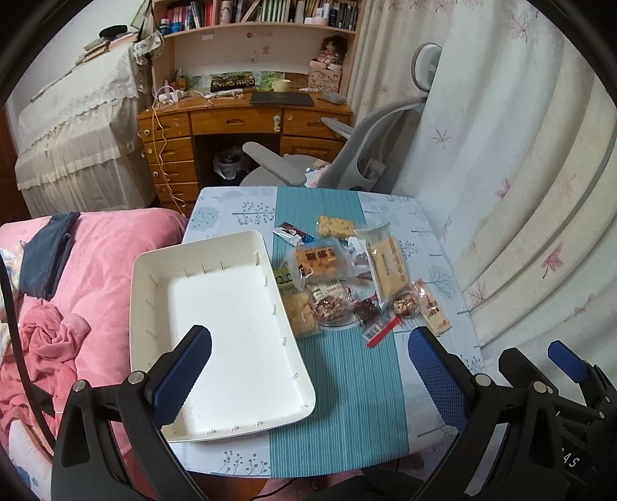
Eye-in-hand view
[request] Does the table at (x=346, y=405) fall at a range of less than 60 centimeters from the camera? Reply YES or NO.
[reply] YES
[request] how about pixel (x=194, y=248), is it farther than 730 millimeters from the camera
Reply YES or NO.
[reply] NO
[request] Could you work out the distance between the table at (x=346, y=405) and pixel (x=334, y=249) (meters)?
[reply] Somewhere around 0.285 meters.
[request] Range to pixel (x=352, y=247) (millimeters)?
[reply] About 495 millimeters.
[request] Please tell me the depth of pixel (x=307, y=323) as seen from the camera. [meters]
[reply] Approximately 0.387 meters.
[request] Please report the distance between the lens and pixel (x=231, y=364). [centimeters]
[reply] Estimated at 35.1 centimeters.
